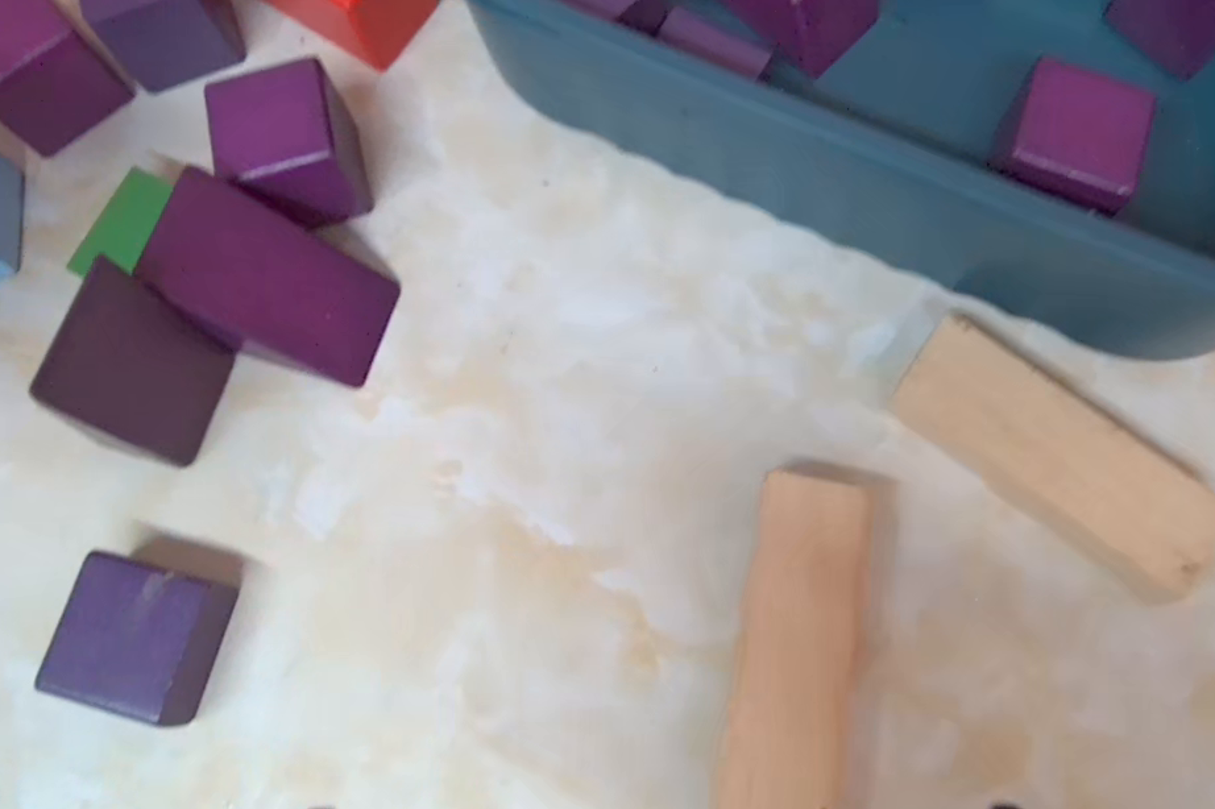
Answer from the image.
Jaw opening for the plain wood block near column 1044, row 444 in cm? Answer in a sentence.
For the plain wood block near column 1044, row 444, the width is 2.9 centimetres.
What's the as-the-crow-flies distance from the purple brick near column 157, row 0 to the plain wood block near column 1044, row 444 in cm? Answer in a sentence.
Between the purple brick near column 157, row 0 and the plain wood block near column 1044, row 444, the distance is 24.7 centimetres.
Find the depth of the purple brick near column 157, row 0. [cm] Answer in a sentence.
The purple brick near column 157, row 0 has a depth from the camera of 23.2 centimetres.
